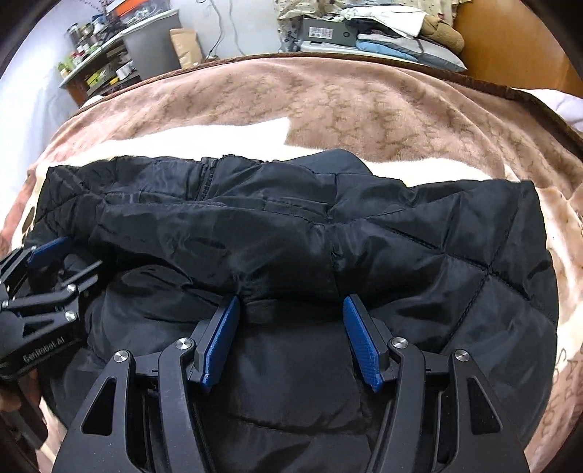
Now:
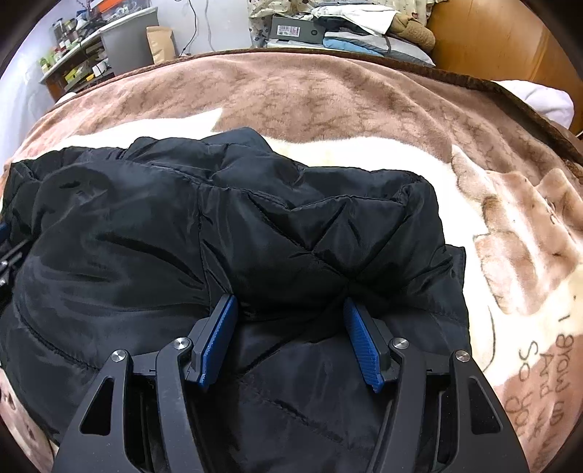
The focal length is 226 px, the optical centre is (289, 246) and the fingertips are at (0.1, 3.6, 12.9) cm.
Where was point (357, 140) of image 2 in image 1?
[429, 161]
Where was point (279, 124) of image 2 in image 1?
[354, 140]
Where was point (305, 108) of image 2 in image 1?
[375, 124]
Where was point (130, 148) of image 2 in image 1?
[219, 168]
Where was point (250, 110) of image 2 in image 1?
[321, 123]
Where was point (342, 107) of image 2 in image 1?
[410, 125]
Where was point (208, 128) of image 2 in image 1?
[281, 141]
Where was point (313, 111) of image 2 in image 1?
[384, 127]
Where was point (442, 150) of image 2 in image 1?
[497, 171]
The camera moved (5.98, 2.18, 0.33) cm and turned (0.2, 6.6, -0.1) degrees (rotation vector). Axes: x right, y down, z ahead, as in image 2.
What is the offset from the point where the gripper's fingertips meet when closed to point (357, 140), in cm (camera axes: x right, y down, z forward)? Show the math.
In image 1: (429, 161)
Lens distortion: too large to triangulate
Depth: about 21.2 cm
Right of the camera: about 7.1 cm
Down from the camera: about -11.1 cm
From the fingertips = (right, down, depth) - fingertips = (7.1, -11.1, 21.2) - (0.1, 3.6, 12.9) = (7.0, -14.7, 8.3) cm
Between the fingers? no
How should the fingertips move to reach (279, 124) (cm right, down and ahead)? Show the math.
In image 1: (354, 140)
Lens distortion: too large to triangulate
Depth: about 23.6 cm
Right of the camera: about -1.2 cm
Down from the camera: about -14.1 cm
From the fingertips = (right, down, depth) - fingertips = (-1.2, -14.1, 23.6) - (0.1, 3.6, 12.9) = (-1.3, -17.7, 10.7) cm
Between the fingers? no
